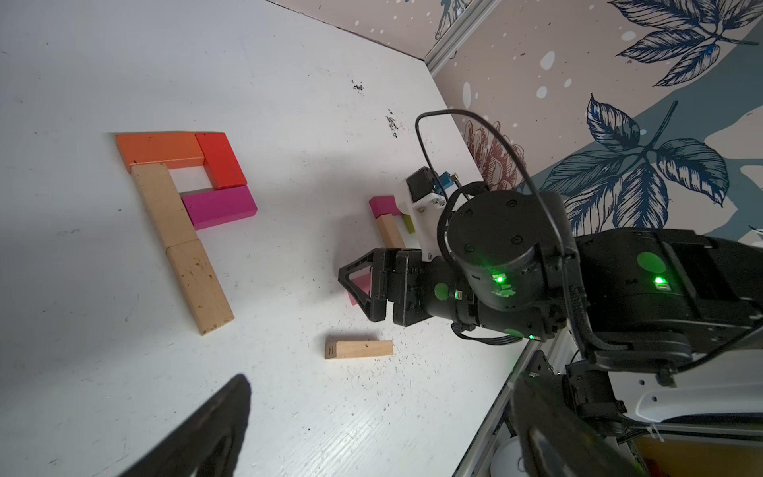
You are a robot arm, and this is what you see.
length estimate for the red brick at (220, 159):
6 cm.
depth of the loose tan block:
29 cm.
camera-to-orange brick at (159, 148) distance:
25 cm.
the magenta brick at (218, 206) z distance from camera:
26 cm.
